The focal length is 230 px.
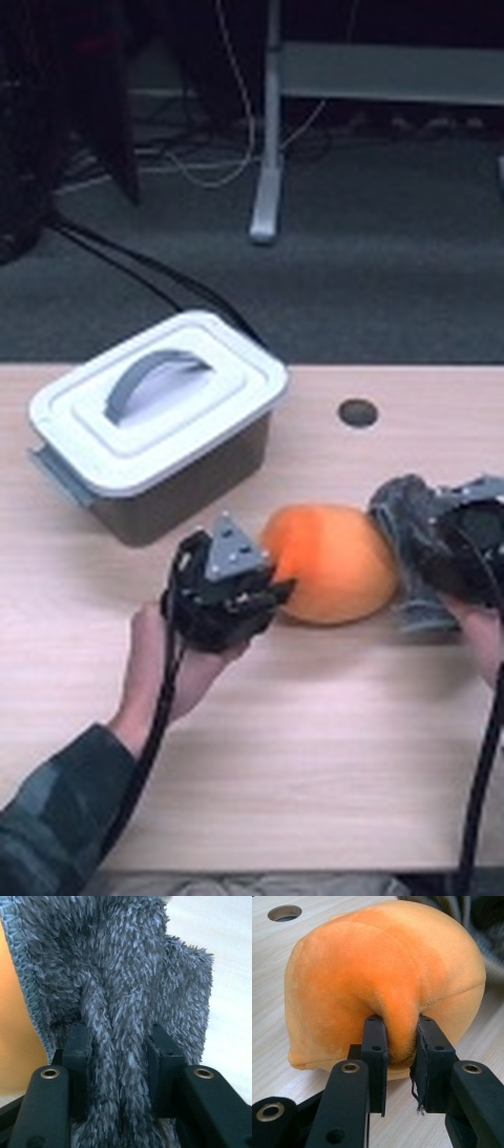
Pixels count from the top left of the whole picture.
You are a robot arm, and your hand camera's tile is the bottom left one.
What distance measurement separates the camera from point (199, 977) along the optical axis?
0.13 meters

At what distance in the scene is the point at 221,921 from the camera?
0.28 meters

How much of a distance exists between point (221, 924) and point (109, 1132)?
10.94 inches

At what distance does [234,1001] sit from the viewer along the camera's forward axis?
23.4 centimetres

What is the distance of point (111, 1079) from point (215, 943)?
0.23 metres

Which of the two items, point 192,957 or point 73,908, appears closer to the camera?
point 73,908

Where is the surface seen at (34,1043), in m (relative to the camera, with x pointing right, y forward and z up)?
(-0.077, 0.183, -0.018)

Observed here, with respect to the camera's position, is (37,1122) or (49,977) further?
(49,977)

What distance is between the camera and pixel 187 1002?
0.413ft

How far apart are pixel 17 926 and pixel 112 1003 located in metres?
0.04

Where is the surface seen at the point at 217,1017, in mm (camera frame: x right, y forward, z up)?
(82, 223, 4)

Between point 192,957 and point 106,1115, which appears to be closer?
point 106,1115

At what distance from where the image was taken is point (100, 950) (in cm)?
9.5

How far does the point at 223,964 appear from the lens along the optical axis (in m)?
0.25

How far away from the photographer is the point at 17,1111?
0.06 meters

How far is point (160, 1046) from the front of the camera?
82 mm

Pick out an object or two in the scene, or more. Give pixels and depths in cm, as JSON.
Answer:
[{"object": "grey cloth", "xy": [119, 991], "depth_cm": 9.2}]

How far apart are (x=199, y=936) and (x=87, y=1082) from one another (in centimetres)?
24.3
